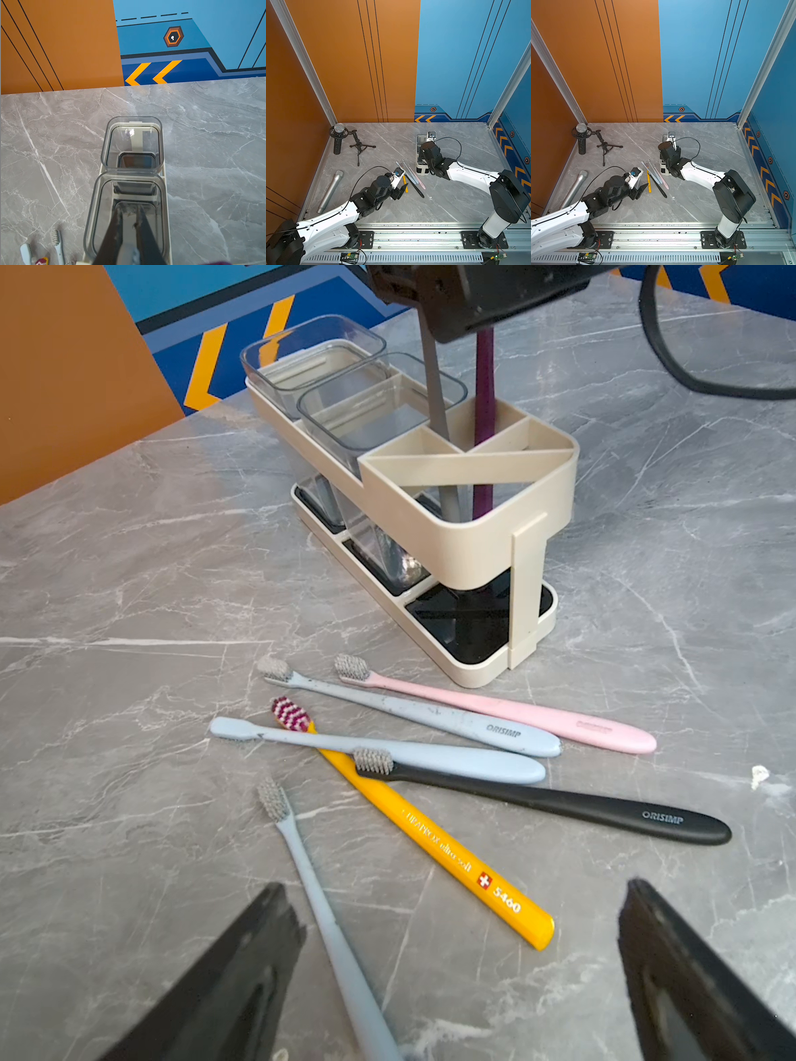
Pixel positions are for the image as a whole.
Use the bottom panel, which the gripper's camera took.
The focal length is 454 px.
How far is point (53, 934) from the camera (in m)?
0.21
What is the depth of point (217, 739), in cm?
26.6
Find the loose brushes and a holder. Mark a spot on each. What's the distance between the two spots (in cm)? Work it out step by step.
Loose brushes: at (440, 752), depth ≈ 24.0 cm
Holder: at (484, 546), depth ≈ 19.0 cm
Offset across the image ≈ 9.4 cm
Depth offset = 24.0 − 19.0 = 5.0 cm
Distance = √(offset across the image² + depth offset²) = √(9.4² + 5.0²) = 10.6 cm
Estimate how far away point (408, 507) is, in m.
0.19
